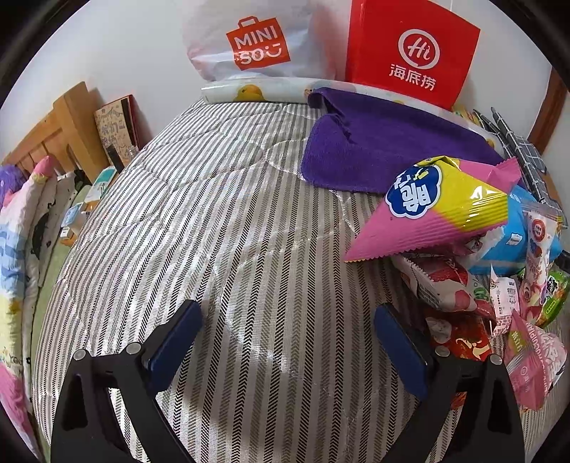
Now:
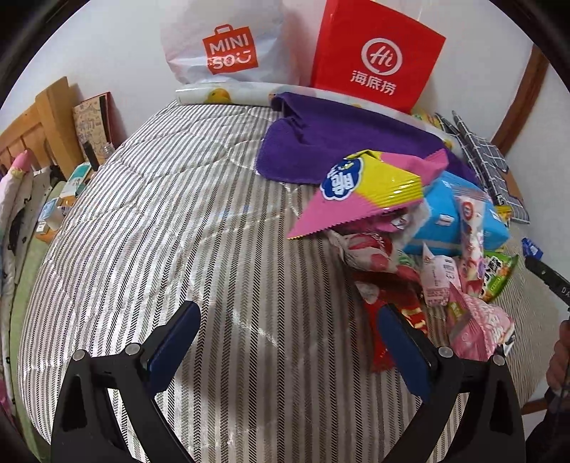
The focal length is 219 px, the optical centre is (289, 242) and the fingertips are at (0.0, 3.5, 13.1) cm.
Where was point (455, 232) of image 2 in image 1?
[520, 250]
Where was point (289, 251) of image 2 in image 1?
[348, 278]
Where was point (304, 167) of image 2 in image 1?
[356, 172]
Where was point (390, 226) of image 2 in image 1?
[464, 250]
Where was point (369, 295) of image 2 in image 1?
[440, 334]
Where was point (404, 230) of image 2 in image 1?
[476, 252]
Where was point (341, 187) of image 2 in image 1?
[415, 202]
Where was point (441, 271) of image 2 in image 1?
[505, 297]
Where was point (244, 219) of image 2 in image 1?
[292, 237]
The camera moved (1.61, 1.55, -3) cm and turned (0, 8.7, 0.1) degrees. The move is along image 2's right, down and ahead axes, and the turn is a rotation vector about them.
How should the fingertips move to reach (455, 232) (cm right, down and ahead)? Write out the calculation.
Match in image 1: (520, 250)
Lens distortion: too large to triangulate
Depth by eye ≈ 15.1 cm
Right of the camera ≈ 14.5 cm
Down from the camera ≈ -0.9 cm
Offset = (right, down, depth) − fingertips = (14.5, -0.9, 15.1) − (0.0, 3.5, 13.1) = (14.5, -4.4, 2.0) cm
Would closing now pinch that exact spot? no
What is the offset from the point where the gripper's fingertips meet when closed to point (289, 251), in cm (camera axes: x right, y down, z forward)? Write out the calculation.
Match in image 1: (348, 278)
Lens distortion: small
Corrected for the turn = (348, 278) rotated by (0, -8.7, -0.1) degrees = (314, 277)
Shift in y = 277 − 251 = 26 px
Pixels from centre = 277 − 242 = 35 px
Depth = (focal length × move down − pixels from centre × move ahead) ÷ shift = (219 × 1.55 − 35 × (-3)) ÷ 26 = (339.45 − (-105)) ÷ 26 = 444.45 ÷ 26 = 17.1 cm
Right of the camera = (x − centre x) × depth ÷ focal length = (289 − 289) × 17.1 ÷ 219 = 0.0 cm
Down from the camera = (y − centre y) × depth ÷ focal length = (251 − 242) × 17.1 ÷ 219 = 0.7 cm
Offset = (right, down, depth) − fingertips = (0.0, 0.7, 17.1) − (0.0, 3.5, 13.1) = (0.0, -2.8, 4.0) cm
Would closing now pinch that exact spot? no
